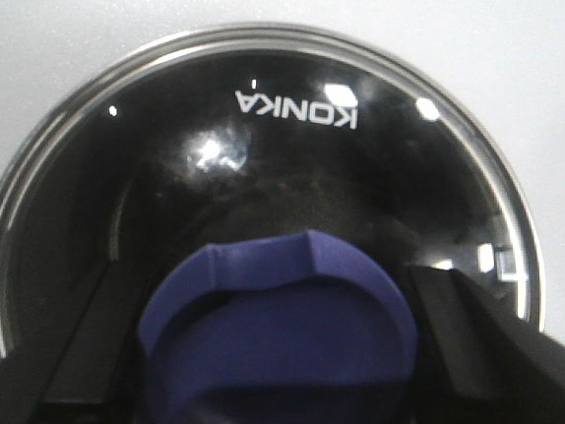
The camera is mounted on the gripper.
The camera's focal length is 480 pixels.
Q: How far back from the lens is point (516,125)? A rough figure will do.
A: 239 millimeters
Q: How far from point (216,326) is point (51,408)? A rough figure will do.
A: 29 millimeters
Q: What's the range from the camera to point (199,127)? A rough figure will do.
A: 145 millimeters
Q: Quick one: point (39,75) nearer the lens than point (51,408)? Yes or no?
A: no
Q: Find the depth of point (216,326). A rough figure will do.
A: 90 millimeters
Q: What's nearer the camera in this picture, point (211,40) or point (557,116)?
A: point (211,40)
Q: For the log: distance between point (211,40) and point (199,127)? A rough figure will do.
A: 26 millimeters
